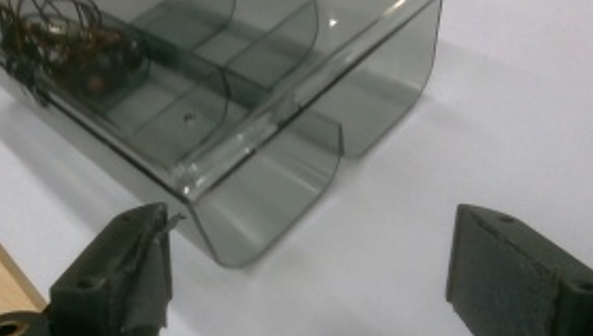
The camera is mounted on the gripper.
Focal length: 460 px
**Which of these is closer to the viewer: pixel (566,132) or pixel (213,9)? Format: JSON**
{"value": "pixel (566,132)"}

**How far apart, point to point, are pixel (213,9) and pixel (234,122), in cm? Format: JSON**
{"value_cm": 14}

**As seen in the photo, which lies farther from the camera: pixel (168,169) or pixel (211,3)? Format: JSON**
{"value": "pixel (211,3)"}

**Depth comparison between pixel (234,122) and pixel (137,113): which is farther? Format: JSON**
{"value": "pixel (137,113)"}

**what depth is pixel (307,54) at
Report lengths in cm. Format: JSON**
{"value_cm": 23}

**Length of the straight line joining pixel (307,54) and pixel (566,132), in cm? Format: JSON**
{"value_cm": 12}

